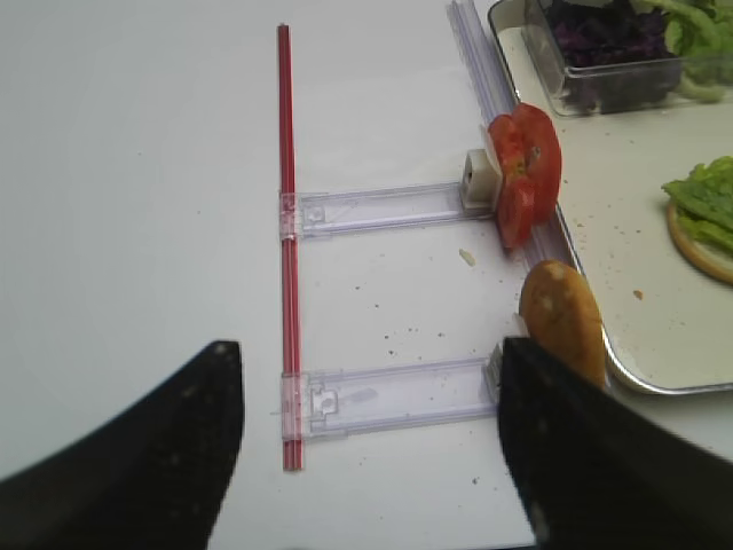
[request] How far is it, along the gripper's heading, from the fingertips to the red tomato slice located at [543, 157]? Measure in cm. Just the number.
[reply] 24.0
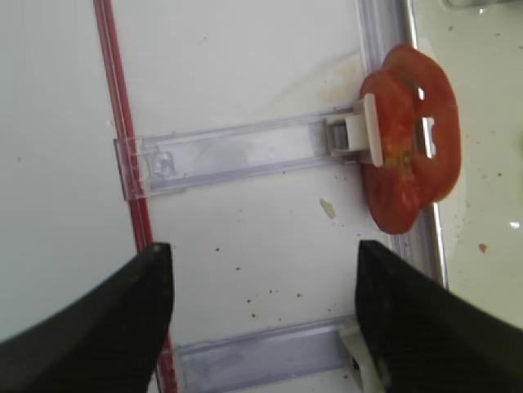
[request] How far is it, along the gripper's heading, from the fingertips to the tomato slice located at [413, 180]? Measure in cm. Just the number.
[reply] 9.7
